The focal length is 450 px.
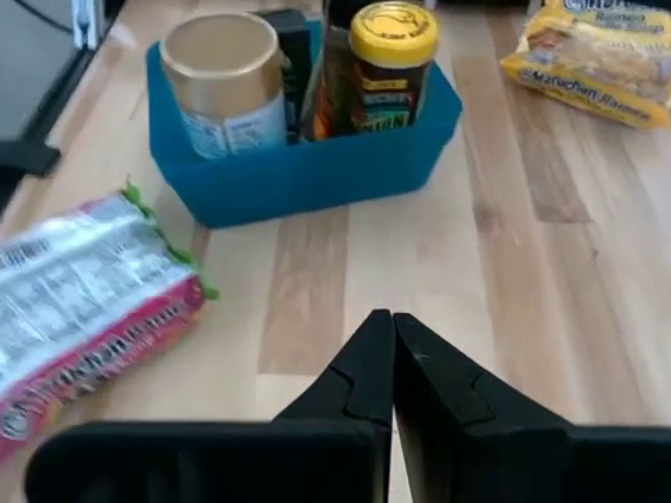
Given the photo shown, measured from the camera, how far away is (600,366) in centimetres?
25.2

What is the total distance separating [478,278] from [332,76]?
0.499 feet

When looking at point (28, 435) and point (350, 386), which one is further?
point (28, 435)

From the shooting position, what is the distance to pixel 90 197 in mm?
319

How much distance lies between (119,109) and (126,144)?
0.043 meters

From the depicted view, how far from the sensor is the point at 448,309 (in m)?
0.272

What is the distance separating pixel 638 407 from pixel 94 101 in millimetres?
440

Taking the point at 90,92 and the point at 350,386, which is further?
the point at 90,92

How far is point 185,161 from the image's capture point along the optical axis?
263 millimetres

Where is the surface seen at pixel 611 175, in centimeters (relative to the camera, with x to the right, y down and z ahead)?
(20.9, -5.8, 33.5)

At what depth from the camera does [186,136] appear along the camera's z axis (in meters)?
0.276

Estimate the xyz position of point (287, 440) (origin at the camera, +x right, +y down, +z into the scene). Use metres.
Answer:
(-0.004, 0.014, 0.035)

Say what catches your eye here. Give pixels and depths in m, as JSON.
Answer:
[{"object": "tabletop", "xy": [575, 252], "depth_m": 0.296}]

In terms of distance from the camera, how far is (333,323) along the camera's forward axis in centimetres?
26.7

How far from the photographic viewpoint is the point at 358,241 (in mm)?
300

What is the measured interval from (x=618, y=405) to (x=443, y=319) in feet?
0.340

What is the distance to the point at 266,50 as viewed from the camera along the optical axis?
227 millimetres

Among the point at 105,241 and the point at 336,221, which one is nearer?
the point at 105,241
